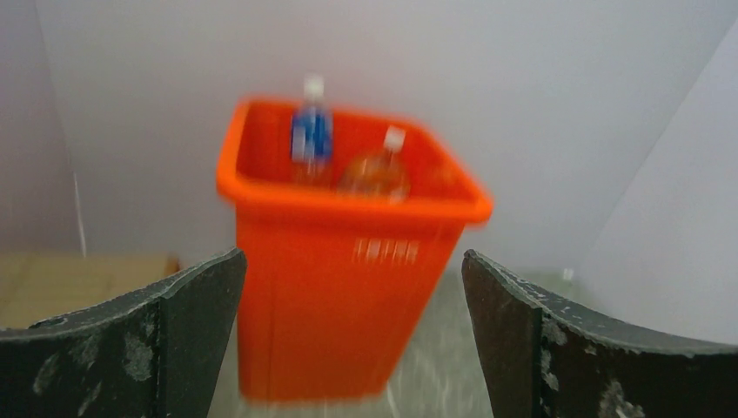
To grasp the bottle near (311, 117), the gripper must open about 6.0 cm.
From one end to the other, the bottle near (311, 117) is roughly 18.9 cm.
Of the pair the bottle near (311, 117) and the bin, the one farther out is the bottle.
